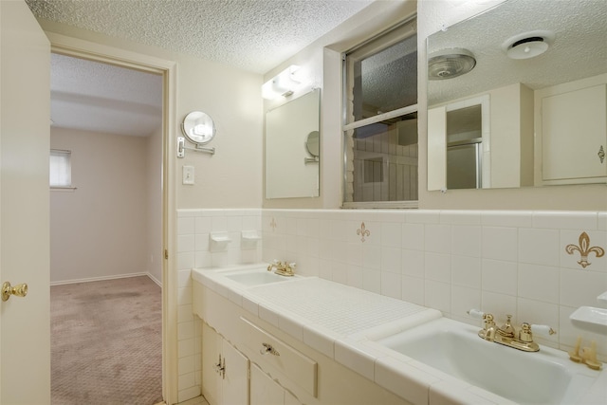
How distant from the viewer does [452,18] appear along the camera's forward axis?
125cm

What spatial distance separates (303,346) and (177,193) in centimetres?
133

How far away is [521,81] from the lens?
1.05m

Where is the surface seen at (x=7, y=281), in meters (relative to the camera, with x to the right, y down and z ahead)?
(-0.98, 0.26, 1.06)

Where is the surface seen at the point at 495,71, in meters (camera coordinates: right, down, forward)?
(0.67, -0.46, 1.12)

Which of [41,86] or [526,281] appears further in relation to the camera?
[41,86]

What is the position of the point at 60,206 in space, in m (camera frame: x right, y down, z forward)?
(-3.46, 0.05, 4.57)

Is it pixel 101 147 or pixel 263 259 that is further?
pixel 101 147

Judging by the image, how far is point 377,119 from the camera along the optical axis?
1709mm

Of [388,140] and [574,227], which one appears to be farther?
[388,140]

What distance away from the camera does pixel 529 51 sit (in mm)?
1034

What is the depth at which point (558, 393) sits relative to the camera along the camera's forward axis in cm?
82

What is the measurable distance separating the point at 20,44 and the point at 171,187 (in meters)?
0.96

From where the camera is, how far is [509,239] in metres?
1.04

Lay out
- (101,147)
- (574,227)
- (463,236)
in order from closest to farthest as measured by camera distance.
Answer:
(574,227) < (463,236) < (101,147)

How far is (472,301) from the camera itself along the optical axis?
1.12 metres

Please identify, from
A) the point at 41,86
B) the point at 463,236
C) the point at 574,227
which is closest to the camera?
the point at 574,227

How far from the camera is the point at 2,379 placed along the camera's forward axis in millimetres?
1043

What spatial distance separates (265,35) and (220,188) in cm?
98

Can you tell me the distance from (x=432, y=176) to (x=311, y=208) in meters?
0.80

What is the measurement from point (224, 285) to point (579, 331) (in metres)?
1.35

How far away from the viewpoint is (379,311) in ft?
3.95

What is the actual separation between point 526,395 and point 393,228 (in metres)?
0.70
